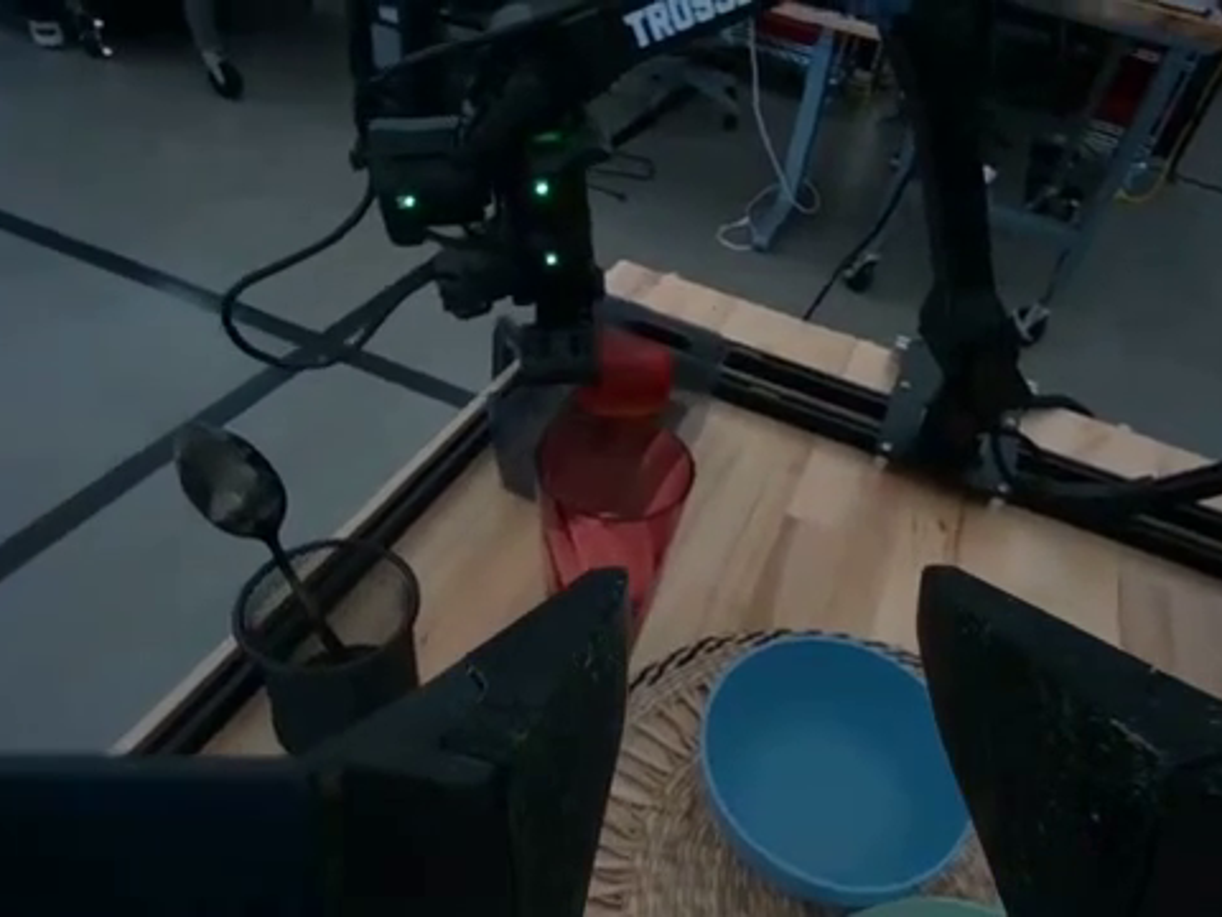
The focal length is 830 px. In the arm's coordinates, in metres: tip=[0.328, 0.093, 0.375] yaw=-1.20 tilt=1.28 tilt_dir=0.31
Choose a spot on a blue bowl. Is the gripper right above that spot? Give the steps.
Blue bowl: pixel (838, 803)
Going straight down, the gripper lands: below the image
Gap right in the image: about 0.118 m
Gap up in the image: about 0.186 m
Image right, in the arm's axes = (cos(yaw), sin(yaw)) = (cos(-1.20), sin(-1.20)) = (0.362, -0.932)
Image up, in the arm's axes = (-sin(yaw), cos(yaw)) = (0.932, 0.362)
Move = gap right * image right + gap up * image up = 0.118 * (0.362, -0.932) + 0.186 * (0.932, 0.362) = (0.216, -0.043) m
New position = tip + move = (0.328, 0.093) + (0.216, -0.043) = (0.544, 0.050) m
Length of the move = sqrt(0.216^2 + (-0.043)^2) = 0.220 m
Lined up (within 0.02 m)? 0.220 >= 0.02, so no
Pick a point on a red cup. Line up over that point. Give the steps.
Red cup: pixel (617, 462)
Going straight down, the gripper lands: below the image
Gap right in the image: about -0.033 m
Gap up in the image: about 0.324 m
Image right, in the arm's axes = (cos(yaw), sin(yaw)) = (cos(-1.20), sin(-1.20)) = (0.362, -0.932)
Image up, in the arm's axes = (-sin(yaw), cos(yaw)) = (0.932, 0.362)
Move = gap right * image right + gap up * image up = -0.033 * (0.362, -0.932) + 0.324 * (0.932, 0.362) = (0.290, 0.148) m
New position = tip + move = (0.328, 0.093) + (0.290, 0.148) = (0.618, 0.241) m
Length of the move = sqrt(0.290^2 + 0.148^2) = 0.326 m
Lined up before moving (within 0.02 m)? 0.326 >= 0.02, so no
